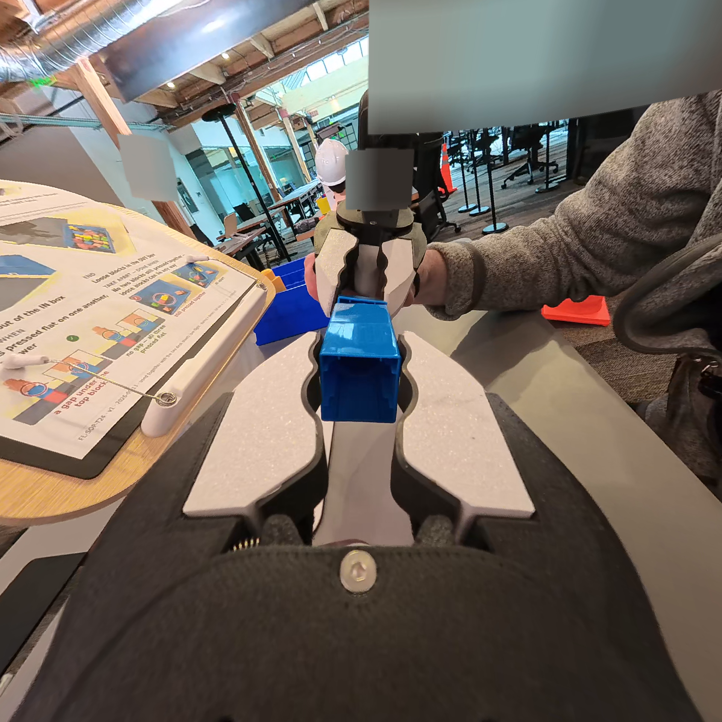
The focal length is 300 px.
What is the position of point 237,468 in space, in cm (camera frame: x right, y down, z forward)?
(-2.8, 2.5, 6.9)

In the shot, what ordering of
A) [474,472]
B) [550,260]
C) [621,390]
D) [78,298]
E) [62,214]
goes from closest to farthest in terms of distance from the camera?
1. [474,472]
2. [78,298]
3. [62,214]
4. [550,260]
5. [621,390]

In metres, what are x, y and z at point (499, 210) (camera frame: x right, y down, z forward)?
(1.608, -1.756, 3.524)

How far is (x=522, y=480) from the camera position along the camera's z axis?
0.067m

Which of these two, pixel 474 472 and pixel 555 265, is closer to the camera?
pixel 474 472

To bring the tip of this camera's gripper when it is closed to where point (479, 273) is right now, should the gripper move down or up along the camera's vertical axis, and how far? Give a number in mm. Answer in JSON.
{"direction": "up", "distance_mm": 99}

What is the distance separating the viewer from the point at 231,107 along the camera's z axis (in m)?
3.157

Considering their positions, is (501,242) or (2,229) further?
(501,242)

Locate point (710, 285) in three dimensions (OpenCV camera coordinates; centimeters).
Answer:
(30.4, -6.6, 26.3)

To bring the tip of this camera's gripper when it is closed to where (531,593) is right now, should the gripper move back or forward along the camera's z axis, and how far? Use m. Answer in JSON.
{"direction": "back", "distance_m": 0.096}

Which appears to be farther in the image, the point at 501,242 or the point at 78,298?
the point at 501,242

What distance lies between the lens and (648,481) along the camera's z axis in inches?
8.99

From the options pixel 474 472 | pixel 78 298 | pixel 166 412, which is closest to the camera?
pixel 474 472

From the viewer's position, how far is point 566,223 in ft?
1.240

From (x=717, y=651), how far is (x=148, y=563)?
0.273 meters

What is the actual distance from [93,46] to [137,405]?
472.2 centimetres

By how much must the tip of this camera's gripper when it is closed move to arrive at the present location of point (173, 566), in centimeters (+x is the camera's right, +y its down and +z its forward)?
(-3.3, 4.6, -9.0)

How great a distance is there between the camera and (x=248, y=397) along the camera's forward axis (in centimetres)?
9.0

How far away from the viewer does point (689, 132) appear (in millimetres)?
259

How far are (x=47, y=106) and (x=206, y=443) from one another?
6743 millimetres

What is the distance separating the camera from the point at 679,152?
269 millimetres

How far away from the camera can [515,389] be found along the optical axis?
338 millimetres

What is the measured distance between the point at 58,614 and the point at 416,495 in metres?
0.452

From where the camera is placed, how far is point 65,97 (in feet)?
13.589

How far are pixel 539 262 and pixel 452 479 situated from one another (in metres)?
0.415

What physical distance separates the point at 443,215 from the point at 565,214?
2466 millimetres

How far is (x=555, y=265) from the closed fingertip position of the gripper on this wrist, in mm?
373
